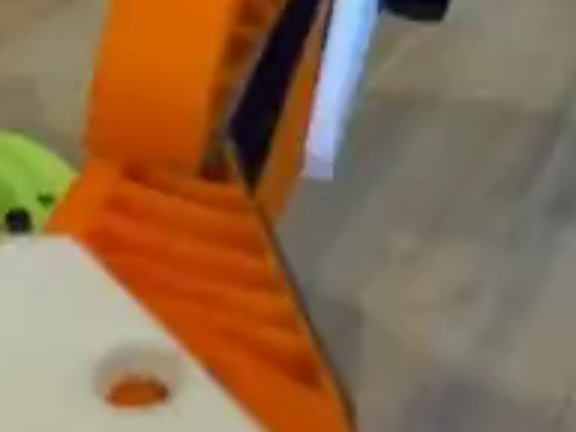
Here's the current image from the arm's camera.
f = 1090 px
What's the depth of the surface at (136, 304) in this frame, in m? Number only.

0.122

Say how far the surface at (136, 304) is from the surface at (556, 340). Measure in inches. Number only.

11.8

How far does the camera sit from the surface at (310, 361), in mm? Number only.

120

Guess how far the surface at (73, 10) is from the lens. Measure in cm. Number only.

51.0

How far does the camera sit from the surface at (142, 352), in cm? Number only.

11.5

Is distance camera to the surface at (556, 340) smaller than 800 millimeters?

Yes.

